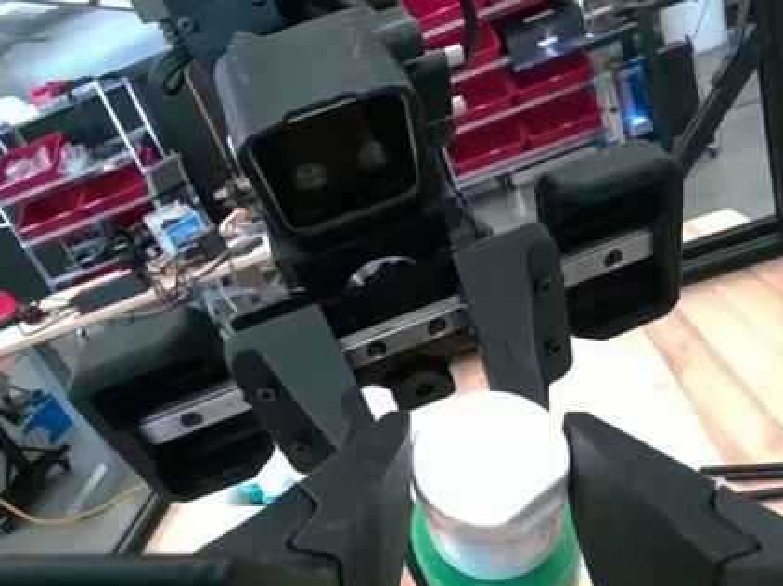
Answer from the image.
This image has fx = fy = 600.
1. Could you tell me the width of the white cap @ (490, 442)?
2.4 centimetres
2. How big is the white cap @ (490, 442) along its longest side?
3.5 centimetres
3. How far does the camera sit from the white cap @ (490, 442)?
10.3 centimetres
